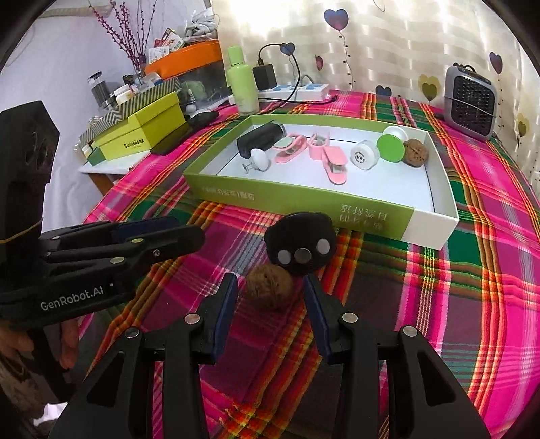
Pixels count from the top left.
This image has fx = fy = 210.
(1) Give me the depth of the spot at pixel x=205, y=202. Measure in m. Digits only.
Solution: 0.21
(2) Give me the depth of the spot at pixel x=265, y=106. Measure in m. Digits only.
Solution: 0.40
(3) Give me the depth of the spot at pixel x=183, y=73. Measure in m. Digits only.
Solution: 0.44
